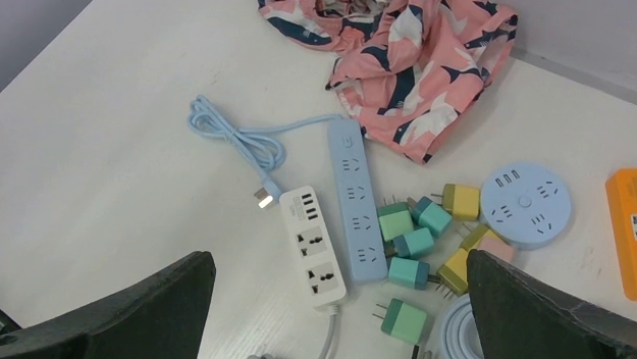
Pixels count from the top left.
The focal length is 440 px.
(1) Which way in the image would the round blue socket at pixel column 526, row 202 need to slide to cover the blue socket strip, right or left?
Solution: left
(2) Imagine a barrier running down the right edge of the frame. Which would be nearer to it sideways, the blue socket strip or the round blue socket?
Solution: the round blue socket
